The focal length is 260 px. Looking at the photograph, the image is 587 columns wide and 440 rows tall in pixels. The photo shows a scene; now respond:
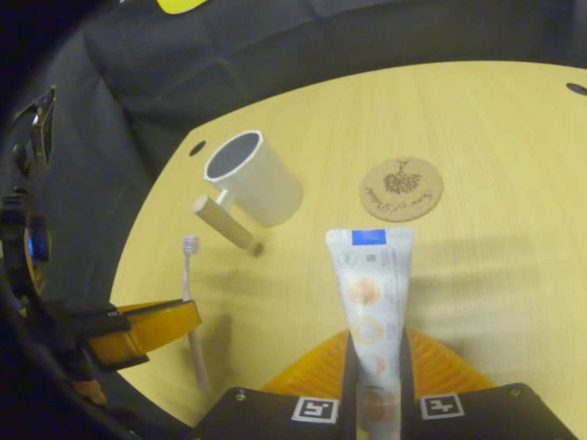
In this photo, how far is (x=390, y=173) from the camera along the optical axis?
276 mm

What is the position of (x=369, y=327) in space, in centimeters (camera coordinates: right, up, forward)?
(3.5, -6.2, 11.4)

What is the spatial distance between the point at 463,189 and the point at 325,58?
0.539 m

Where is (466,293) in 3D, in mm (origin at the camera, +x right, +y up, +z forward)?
(134, -69, 162)

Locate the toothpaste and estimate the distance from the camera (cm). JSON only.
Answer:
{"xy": [371, 297], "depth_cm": 11.3}

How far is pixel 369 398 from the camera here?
0.112 m

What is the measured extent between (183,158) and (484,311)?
72.6cm

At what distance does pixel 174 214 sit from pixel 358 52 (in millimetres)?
571

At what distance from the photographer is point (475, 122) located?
0.258 m

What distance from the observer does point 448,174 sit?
0.236 metres

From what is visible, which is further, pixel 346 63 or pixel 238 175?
pixel 346 63

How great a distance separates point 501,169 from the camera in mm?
203

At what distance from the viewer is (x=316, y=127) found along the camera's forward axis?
40.7 centimetres

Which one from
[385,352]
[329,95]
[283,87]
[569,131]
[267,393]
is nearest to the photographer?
[267,393]

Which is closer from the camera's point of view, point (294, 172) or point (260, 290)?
point (260, 290)

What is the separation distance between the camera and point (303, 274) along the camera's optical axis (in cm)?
25.0

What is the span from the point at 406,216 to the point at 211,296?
254 millimetres

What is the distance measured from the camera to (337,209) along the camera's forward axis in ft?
0.914
